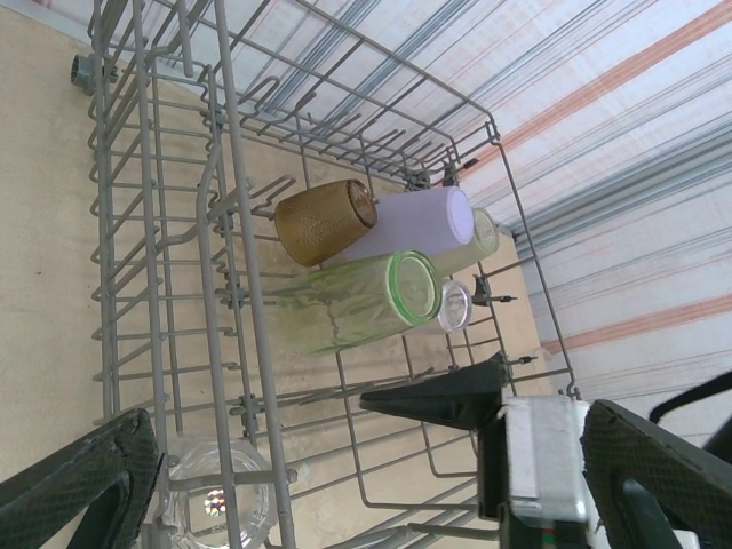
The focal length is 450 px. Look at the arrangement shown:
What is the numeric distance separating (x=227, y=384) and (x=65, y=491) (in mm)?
349

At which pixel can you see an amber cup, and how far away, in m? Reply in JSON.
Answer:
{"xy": [326, 221], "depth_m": 0.408}

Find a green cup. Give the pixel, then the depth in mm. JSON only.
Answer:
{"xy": [366, 300], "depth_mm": 348}

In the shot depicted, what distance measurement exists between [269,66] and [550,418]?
50.4 cm

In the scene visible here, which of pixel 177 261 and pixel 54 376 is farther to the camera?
pixel 177 261

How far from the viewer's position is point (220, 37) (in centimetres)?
20.8

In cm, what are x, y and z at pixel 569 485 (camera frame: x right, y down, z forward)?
(6.9, 7.1, 14.8)

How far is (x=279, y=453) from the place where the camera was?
158mm

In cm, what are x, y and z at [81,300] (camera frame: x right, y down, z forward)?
(-21.8, 2.2, 34.5)

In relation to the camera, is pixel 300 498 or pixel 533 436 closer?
pixel 533 436

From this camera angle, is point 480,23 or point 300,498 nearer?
point 300,498

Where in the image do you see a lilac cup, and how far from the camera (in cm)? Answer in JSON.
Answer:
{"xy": [406, 223], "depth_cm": 45.0}

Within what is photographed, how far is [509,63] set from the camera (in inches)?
22.42

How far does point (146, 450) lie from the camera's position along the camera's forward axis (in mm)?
91

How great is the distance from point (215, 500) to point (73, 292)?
20.8 centimetres

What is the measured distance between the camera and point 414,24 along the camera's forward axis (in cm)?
50.2

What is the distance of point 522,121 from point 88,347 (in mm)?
634

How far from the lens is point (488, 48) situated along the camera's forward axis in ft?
1.789

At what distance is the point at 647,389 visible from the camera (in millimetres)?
780

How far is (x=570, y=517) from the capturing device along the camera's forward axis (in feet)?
0.479
